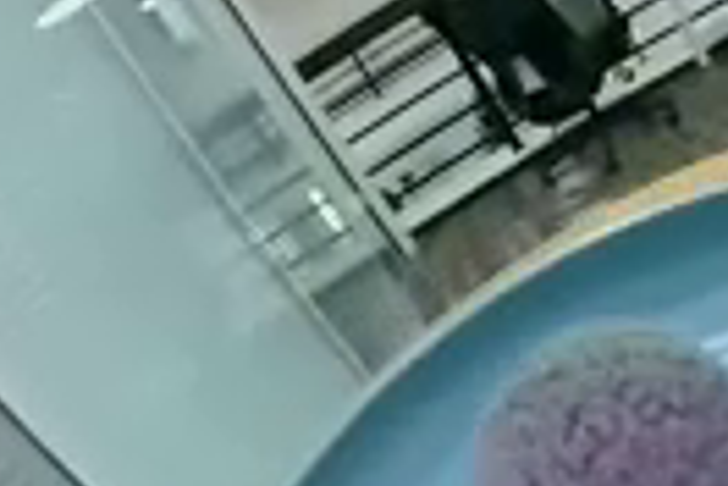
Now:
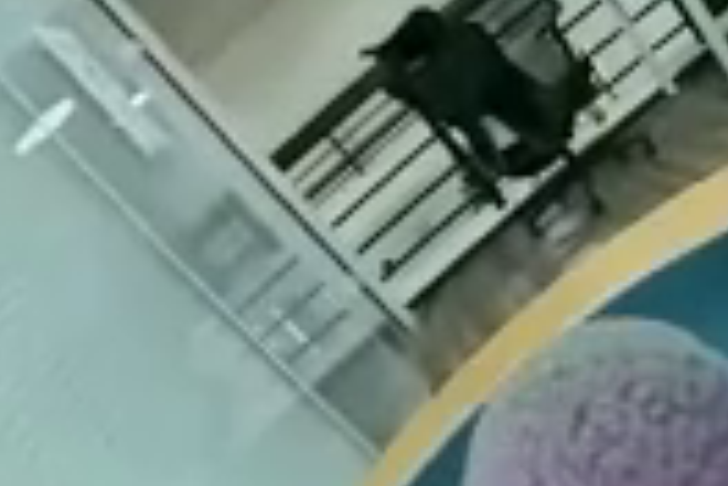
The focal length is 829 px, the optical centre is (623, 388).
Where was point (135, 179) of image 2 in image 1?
[162, 64]
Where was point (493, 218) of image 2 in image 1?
[507, 160]
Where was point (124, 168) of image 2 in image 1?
[153, 51]
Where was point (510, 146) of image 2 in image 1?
[536, 91]
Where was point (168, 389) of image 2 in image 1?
[172, 275]
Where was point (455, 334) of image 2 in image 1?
[454, 269]
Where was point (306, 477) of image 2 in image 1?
[293, 383]
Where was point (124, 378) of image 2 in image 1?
[132, 257]
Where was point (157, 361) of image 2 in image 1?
[165, 247]
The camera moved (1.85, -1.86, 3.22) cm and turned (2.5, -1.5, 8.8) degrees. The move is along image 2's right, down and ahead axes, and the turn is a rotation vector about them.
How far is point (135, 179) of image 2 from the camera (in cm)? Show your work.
In image 1: (162, 64)
Lens distortion: too large to triangulate
Depth ≈ 180.8 cm
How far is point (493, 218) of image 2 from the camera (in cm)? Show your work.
In image 1: (507, 160)
Lens distortion: small
Without the rotation = (507, 160) rotated by (-2.5, 1.5, -8.8) degrees = (500, 218)
Shift in x = 500 - 493 = 7 px, too small to triangulate
Depth ≈ 406.6 cm
